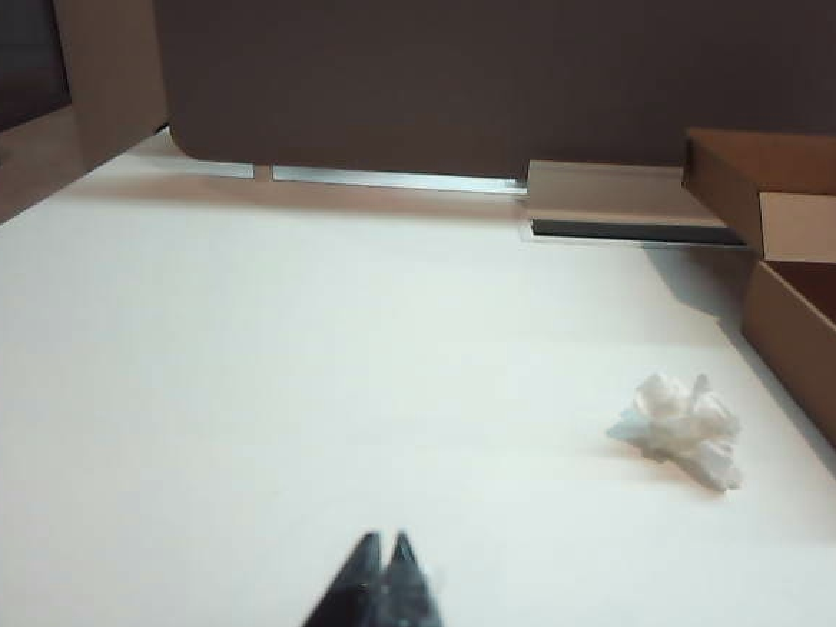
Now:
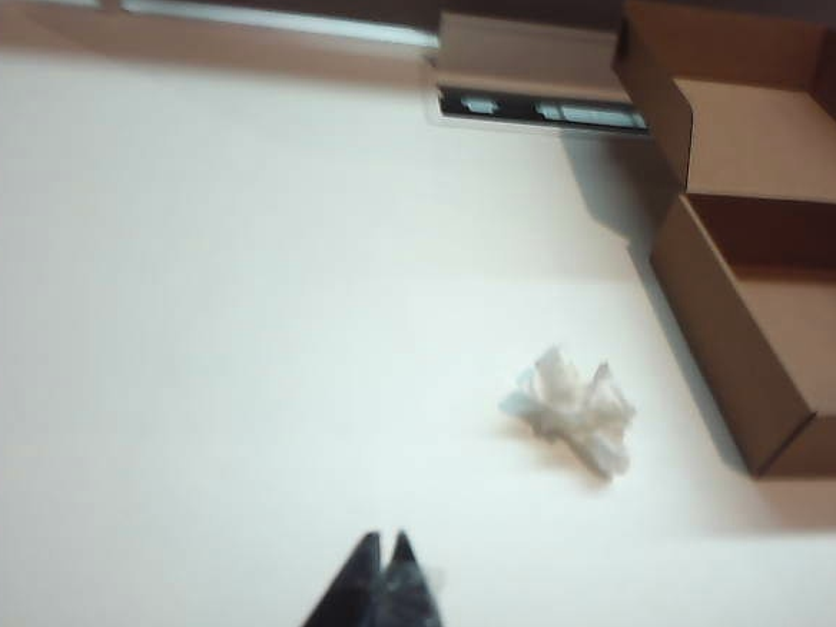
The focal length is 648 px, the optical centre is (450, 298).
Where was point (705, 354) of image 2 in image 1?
[806, 396]
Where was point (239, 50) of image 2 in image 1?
[364, 201]
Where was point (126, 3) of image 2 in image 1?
[276, 174]
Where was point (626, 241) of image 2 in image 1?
[716, 318]
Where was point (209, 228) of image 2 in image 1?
[342, 308]
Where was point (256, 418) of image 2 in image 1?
[385, 433]
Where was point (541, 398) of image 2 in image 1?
[645, 414]
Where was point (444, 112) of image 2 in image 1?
[536, 234]
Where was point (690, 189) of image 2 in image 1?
[768, 257]
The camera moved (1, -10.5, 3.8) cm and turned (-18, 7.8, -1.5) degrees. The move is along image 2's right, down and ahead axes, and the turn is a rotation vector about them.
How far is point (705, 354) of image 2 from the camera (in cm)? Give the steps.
In image 1: (806, 396)
Lens distortion: small
Corrected for the turn = (806, 396) rotated by (18, -7.8, 1.5) degrees = (698, 198)
Disparity in y = 198 − 354 = -156 px
Pixels from centre = 198 − 298 = -100 px
Depth = (focal length × move down − pixels from centre × move ahead) / disparity = (648 × (-10.5) − (-100) × 3.8) / (-156) = (-6804 − (-380)) / (-156) = -6424 / (-156) = 41.2 cm
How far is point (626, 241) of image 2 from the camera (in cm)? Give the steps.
In image 1: (716, 318)
Lens distortion: small
Corrected for the turn = (716, 318) rotated by (18, -7.8, 1.5) degrees = (627, 119)
Disparity in y = 119 − 241 = -122 px
Pixels from centre = 119 − 298 = -179 px
Depth = (focal length × move down − pixels from centre × move ahead) / disparity = (648 × (-10.5) − (-179) × 3.8) / (-122) = (-6804 − (-680.2)) / (-122) = -6123.8 / (-122) = 50.2 cm
